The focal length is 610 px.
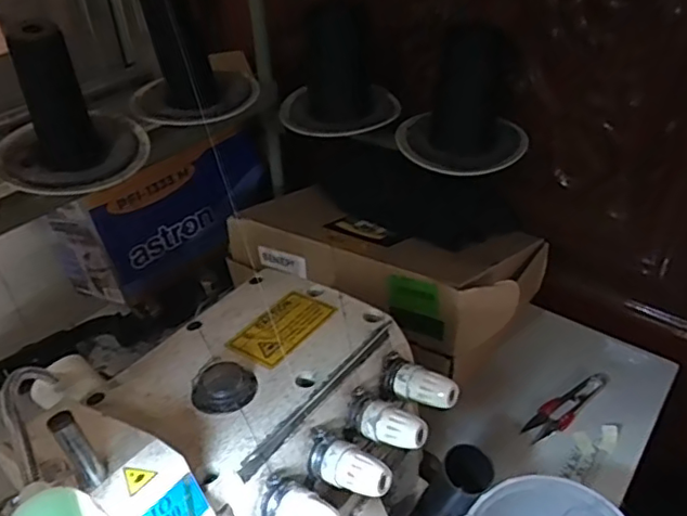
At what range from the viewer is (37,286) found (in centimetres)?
72.2

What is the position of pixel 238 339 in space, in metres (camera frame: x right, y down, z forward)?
(-0.063, 0.050, 0.373)

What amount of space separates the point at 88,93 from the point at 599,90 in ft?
2.054

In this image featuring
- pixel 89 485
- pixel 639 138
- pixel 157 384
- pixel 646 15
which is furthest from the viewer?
pixel 639 138

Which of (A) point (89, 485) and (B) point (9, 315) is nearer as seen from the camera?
(A) point (89, 485)

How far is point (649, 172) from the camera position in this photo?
0.551 m

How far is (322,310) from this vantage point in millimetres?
385

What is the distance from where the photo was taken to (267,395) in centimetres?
33.4

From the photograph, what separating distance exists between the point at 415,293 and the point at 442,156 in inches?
5.18

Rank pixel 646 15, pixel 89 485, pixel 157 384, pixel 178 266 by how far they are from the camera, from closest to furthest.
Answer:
pixel 89 485 < pixel 157 384 < pixel 646 15 < pixel 178 266

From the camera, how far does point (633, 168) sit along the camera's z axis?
548 millimetres

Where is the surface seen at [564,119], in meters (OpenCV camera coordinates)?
(0.204, -0.128, 0.560)

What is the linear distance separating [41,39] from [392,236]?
1.103ft

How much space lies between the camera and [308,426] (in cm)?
33.0

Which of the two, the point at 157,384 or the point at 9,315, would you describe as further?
the point at 9,315

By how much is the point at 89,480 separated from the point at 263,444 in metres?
0.082

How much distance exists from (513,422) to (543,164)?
24.8 centimetres

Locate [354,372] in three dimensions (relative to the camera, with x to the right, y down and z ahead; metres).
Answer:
(0.007, 0.067, 0.357)

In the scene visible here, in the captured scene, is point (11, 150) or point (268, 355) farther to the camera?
point (11, 150)

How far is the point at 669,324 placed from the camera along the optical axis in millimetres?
589

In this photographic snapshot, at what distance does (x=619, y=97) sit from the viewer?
1.699 ft

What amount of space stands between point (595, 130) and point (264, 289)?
33.7 centimetres

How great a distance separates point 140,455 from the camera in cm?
27.2
